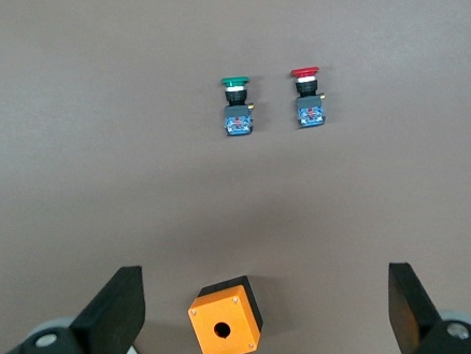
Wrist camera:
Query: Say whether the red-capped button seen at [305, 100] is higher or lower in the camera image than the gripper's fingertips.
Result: The red-capped button seen at [305, 100] is higher in the camera image.
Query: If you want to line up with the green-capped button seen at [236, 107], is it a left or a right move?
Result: Left, that's it.
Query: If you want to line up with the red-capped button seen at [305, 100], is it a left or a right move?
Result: Right, that's it.
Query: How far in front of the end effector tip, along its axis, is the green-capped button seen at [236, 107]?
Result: Approximately 40.3 cm.
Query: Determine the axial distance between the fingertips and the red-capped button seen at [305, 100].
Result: Estimated 39.4 cm.
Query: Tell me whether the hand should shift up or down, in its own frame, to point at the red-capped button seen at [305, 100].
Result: Go up.
